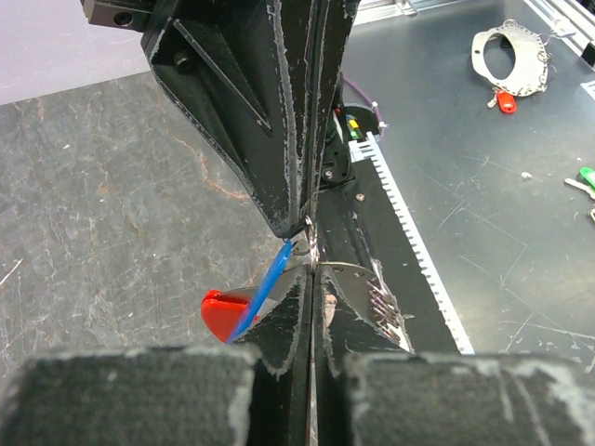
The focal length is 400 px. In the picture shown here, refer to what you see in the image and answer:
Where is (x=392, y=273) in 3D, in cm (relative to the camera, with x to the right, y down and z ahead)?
(11.1, 5.9, 46.3)

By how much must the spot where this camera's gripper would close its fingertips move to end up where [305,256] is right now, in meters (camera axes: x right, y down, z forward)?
(-0.003, -0.006, 0.005)

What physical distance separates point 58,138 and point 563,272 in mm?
747

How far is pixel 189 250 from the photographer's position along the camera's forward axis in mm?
516

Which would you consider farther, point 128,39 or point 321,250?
point 128,39

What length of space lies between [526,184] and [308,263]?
0.467 metres

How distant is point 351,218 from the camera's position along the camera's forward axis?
20.12 inches

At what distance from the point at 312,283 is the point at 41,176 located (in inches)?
25.04

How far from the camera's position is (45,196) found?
0.597 m

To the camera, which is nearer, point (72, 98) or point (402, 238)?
point (402, 238)

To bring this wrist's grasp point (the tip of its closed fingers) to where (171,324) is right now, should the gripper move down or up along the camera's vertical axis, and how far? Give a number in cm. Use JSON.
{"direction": "down", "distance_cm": 9.7}

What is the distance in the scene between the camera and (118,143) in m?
0.640

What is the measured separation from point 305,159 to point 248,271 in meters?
0.372

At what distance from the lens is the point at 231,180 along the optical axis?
22.51 inches

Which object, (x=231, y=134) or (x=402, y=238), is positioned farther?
(x=402, y=238)

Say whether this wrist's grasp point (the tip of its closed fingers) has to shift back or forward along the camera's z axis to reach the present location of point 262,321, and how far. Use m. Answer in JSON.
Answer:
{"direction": "back", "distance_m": 0.055}

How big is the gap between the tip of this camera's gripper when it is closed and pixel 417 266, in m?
0.344

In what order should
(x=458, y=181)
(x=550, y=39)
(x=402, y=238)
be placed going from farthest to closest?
(x=550, y=39) → (x=458, y=181) → (x=402, y=238)

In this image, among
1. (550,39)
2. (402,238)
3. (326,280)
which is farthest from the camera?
(550,39)

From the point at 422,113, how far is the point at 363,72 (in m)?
0.137

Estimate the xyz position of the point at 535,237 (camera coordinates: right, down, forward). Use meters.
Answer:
(0.286, 0.017, 0.464)

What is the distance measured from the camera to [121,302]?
0.489m

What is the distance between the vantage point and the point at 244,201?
0.550 m

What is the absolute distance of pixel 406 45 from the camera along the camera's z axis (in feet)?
2.264

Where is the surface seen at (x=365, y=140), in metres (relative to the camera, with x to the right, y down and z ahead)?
(0.100, -0.120, 0.582)

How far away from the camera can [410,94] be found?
0.623 metres
